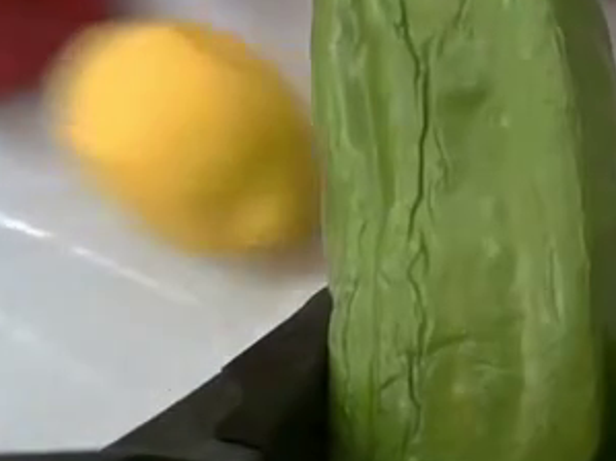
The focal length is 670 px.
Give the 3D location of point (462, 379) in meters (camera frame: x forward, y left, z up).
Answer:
(0.071, -0.017, -0.016)

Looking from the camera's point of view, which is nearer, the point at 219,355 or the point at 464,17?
the point at 464,17

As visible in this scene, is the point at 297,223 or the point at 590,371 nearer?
the point at 590,371

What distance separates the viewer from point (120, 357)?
0.175 m

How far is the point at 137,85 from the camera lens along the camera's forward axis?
140 mm

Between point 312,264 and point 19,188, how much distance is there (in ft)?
0.325

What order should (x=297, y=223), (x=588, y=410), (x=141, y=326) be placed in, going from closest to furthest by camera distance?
(x=588, y=410) → (x=297, y=223) → (x=141, y=326)

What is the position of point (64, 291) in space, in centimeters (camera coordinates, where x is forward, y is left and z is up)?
(19.0, 6.3, -1.6)

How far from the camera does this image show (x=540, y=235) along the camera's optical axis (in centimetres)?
7.1

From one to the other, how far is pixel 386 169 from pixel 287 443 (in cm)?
3.3

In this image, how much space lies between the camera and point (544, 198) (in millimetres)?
72

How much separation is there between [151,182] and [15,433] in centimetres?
8.4

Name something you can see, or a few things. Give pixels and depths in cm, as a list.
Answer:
- green cucumber (472, 180): 7.4 cm

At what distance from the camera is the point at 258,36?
197 millimetres

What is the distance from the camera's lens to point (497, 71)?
0.250 ft

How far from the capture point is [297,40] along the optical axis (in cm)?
19.1

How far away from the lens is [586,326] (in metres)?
0.068

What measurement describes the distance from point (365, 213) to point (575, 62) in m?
0.032
